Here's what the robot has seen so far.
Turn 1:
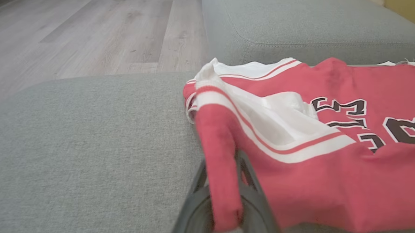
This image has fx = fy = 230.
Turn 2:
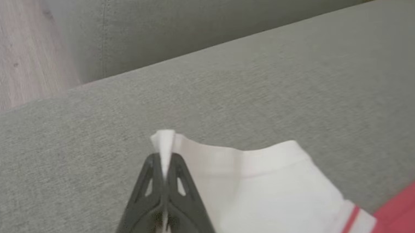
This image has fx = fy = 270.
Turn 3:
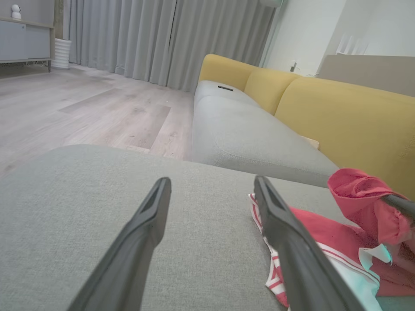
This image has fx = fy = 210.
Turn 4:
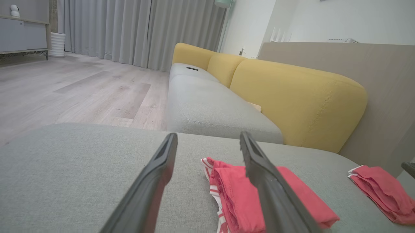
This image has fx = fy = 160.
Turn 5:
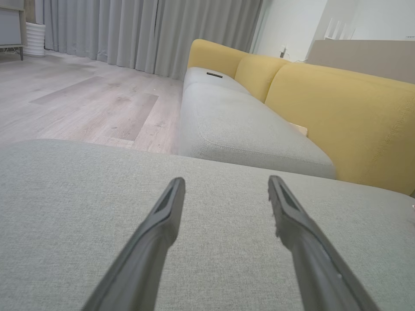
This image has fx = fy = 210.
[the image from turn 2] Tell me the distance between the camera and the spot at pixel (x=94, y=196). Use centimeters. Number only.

14.7

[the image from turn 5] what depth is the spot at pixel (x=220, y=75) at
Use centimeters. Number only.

208.4

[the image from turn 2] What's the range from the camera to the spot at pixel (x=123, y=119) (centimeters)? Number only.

18.5

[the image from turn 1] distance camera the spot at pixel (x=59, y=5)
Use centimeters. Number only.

209.6

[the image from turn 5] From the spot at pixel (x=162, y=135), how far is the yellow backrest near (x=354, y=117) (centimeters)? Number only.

111.1

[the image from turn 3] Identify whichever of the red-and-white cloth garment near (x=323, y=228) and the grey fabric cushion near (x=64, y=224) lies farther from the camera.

red-and-white cloth garment

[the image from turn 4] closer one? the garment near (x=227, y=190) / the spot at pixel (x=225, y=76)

garment near (x=227, y=190)

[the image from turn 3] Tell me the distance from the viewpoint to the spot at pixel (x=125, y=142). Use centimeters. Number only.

134.1

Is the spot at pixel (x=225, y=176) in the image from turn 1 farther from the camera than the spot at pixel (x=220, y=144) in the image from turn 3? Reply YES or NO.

NO

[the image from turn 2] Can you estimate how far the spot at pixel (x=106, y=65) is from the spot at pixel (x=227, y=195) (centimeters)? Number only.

29.8

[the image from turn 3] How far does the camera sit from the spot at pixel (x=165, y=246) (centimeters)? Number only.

24.9

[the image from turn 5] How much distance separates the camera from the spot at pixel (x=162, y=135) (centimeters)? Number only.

146.0

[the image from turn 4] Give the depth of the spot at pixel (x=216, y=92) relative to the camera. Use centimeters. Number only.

112.1

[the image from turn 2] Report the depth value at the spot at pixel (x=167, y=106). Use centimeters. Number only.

19.7

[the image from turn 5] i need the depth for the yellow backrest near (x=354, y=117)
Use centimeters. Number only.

77.9

